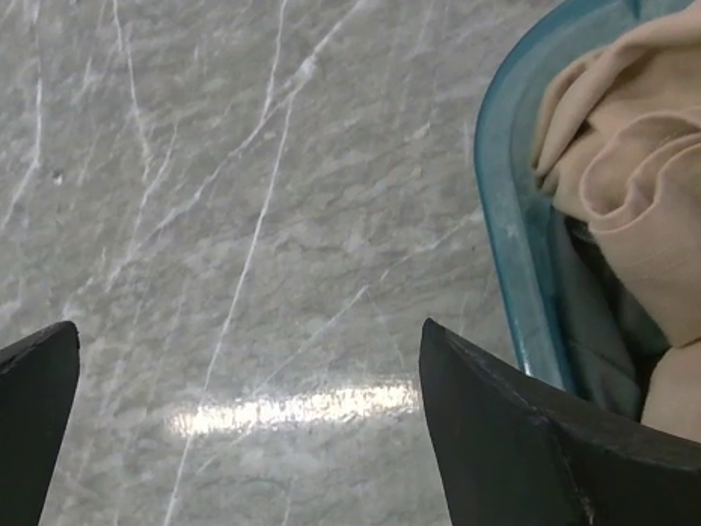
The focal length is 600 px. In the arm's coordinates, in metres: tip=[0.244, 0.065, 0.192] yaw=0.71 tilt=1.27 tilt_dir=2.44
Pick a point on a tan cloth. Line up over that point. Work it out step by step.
Tan cloth: pixel (635, 155)
Where the gripper would land: (435, 414)
Gap right in the picture ~ 0.100 m
Gap up in the picture ~ 0.069 m
Picture right, in the arm's axes = (cos(yaw), sin(yaw)) = (cos(0.71), sin(0.71)) = (0.758, 0.652)
Picture up, in the arm's axes = (-sin(yaw), cos(yaw)) = (-0.652, 0.758)
Move = gap right * picture right + gap up * picture up = 0.100 * (0.758, 0.652) + 0.069 * (-0.652, 0.758) = (0.031, 0.118) m
Target = tip + move = (0.244, 0.065) + (0.031, 0.118) = (0.275, 0.183) m
Distance to move = sqrt(0.031**2 + 0.118**2) = 0.122 m
Already lined up (within 0.02 m)? 0.122 >= 0.02, so no
